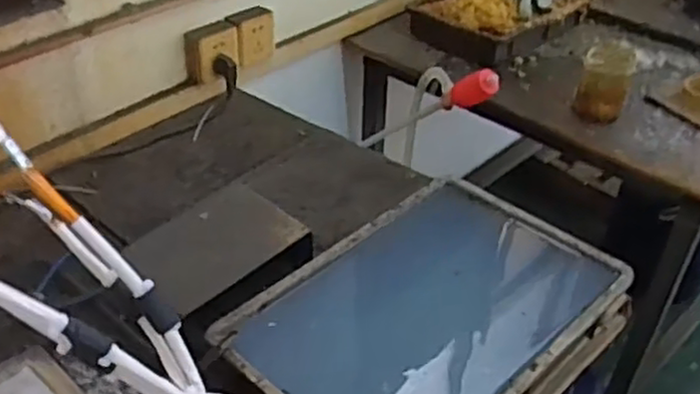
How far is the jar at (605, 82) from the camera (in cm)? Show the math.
Endpoints: (615, 40), (595, 123)
Actual size ≈ 15.5 cm
Size in the image = √((615 - 595)² + (123 - 40)²) = 85 px
Focal length ≈ 730 px
Distance from the camera = focal length × actual size / size in the image = 730 × 15.5 / 85 = 133.1 cm
